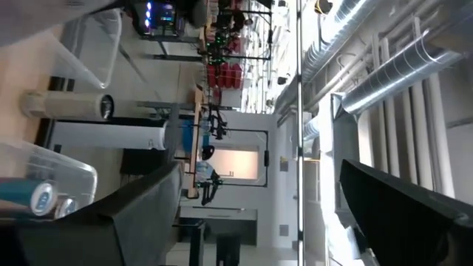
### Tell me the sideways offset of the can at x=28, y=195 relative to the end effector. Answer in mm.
Close to 302 mm to the left.

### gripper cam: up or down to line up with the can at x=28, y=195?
Shift down.

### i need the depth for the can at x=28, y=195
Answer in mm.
Close to 333 mm.

